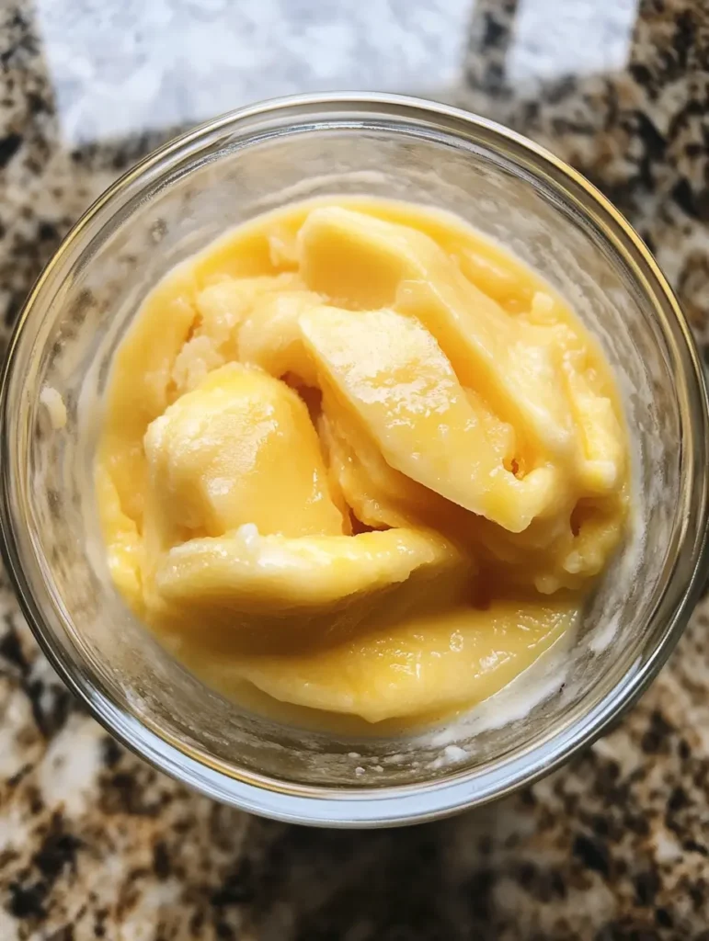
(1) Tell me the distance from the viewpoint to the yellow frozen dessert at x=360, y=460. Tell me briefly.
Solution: Depth: 20.3 cm.
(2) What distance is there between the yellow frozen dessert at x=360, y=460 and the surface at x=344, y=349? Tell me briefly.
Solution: ~1.5 cm
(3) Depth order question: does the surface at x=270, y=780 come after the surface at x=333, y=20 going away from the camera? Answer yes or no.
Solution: No.
